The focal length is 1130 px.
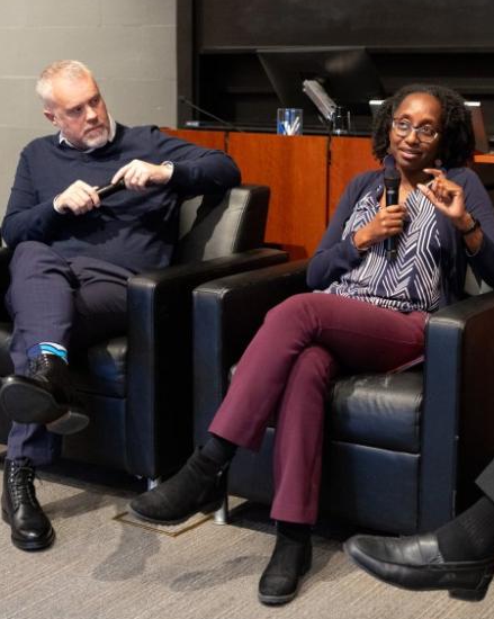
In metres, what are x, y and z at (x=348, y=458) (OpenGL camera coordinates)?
(0.24, -0.36, -2.69)

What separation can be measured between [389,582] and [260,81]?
3.97m

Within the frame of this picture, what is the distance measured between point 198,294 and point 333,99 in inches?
72.7

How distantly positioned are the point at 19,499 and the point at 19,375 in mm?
387

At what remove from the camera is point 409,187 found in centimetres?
295

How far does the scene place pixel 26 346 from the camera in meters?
2.92

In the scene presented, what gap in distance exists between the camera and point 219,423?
2.59m

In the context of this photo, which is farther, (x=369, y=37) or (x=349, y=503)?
(x=369, y=37)

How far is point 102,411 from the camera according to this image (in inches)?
121

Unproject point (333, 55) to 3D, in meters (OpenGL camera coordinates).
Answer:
(0.33, 0.95, -4.25)

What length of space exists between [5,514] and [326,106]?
2.09m

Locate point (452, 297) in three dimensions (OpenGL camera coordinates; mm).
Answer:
(527, 30, -2889)

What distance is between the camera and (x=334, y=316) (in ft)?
8.82

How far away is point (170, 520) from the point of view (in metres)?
2.60

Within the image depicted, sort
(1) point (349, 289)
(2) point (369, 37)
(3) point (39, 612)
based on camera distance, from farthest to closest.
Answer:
(2) point (369, 37)
(1) point (349, 289)
(3) point (39, 612)

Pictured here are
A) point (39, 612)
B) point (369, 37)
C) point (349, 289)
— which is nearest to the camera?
point (39, 612)

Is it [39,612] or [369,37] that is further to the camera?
[369,37]

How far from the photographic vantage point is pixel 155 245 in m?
3.32

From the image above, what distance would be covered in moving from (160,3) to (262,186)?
7.65ft

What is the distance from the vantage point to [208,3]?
5622mm

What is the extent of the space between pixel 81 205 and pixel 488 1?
262 centimetres

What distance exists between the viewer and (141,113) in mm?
5564

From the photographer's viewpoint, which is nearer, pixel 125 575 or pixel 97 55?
pixel 125 575
